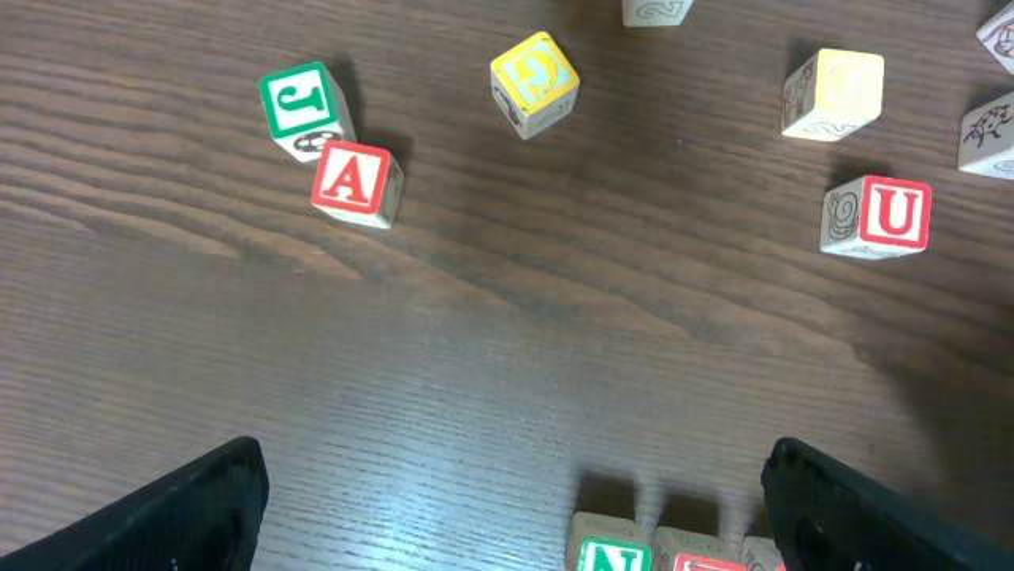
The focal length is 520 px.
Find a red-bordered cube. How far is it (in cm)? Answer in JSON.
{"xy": [360, 176], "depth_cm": 22.3}
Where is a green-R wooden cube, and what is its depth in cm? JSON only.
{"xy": [304, 102], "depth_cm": 22.6}
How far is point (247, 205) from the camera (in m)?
0.253
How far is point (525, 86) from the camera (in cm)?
22.6
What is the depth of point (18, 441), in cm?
24.2
